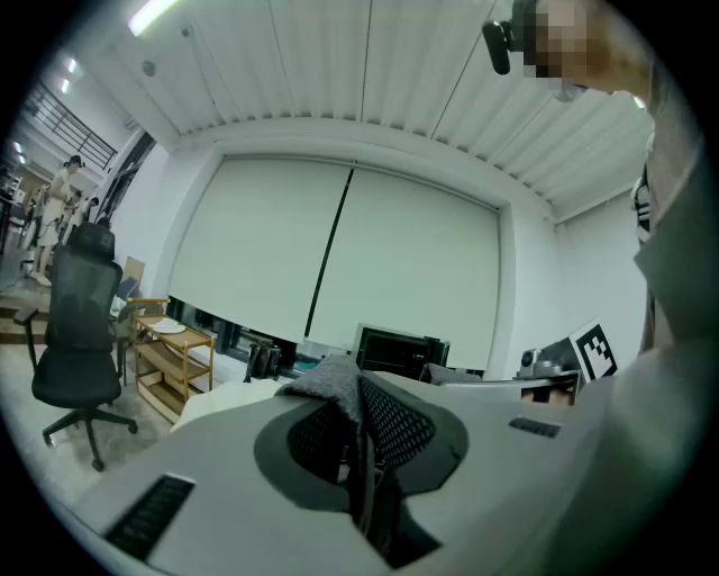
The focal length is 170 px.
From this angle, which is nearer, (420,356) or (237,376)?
(420,356)

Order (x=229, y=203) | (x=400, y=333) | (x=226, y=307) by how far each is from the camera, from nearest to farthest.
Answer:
(x=400, y=333) < (x=226, y=307) < (x=229, y=203)

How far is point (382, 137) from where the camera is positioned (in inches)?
51.94

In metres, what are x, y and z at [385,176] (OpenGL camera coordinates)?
(0.260, 1.142, -1.529)

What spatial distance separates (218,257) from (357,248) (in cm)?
133.3

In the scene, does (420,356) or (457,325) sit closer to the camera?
(420,356)

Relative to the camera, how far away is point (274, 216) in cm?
140.7

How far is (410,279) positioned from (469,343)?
2.705 feet

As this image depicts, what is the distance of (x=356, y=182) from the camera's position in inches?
58.89

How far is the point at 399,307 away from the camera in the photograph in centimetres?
137.3

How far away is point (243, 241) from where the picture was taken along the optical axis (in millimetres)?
1362

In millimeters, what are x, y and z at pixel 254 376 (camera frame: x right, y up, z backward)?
(-836, -696, -1128)

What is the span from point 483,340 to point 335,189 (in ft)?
6.654

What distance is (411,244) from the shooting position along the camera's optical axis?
1.449m

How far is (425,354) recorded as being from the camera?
31.43 inches

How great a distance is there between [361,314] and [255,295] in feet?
2.988

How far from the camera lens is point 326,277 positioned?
1.364 m
